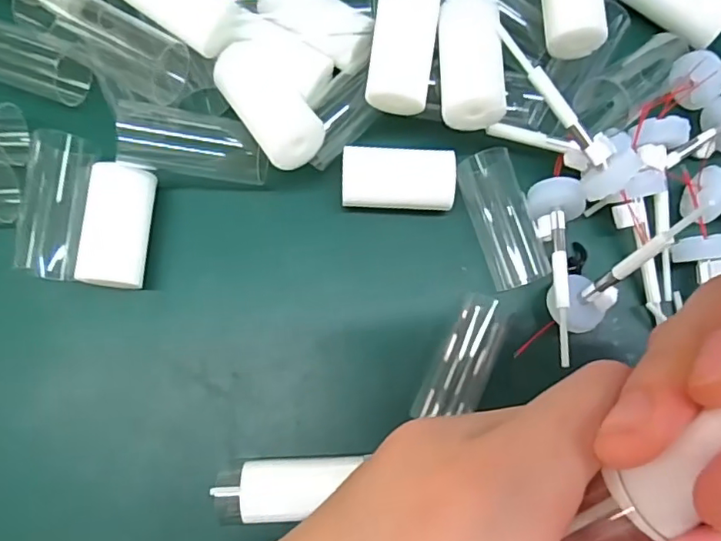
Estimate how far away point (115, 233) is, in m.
0.190
